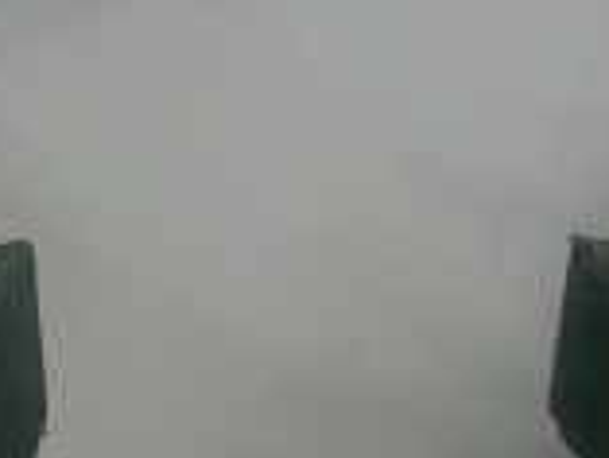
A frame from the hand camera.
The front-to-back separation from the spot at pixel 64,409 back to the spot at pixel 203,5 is 10.2 cm.
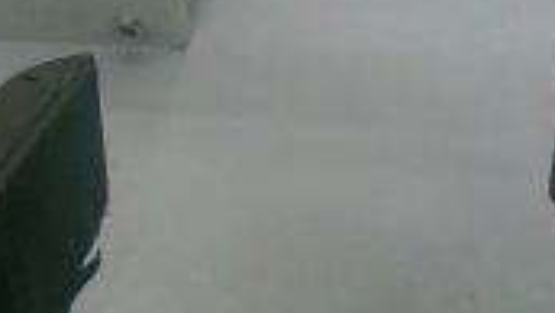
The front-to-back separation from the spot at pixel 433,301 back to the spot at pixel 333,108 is 2.6 cm.
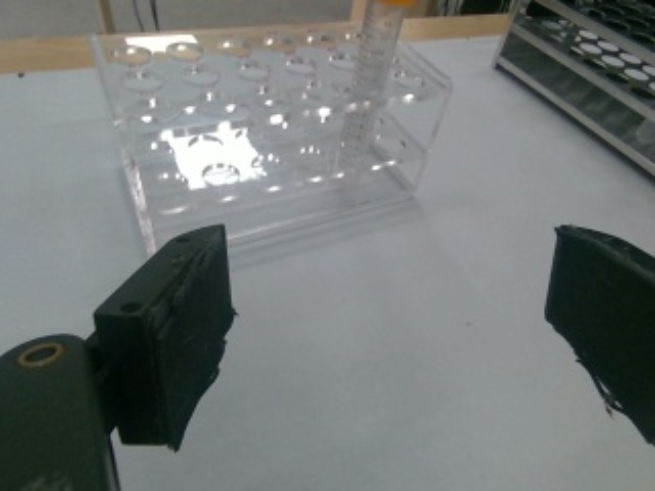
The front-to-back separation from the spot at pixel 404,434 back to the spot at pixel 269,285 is 4.1 cm.
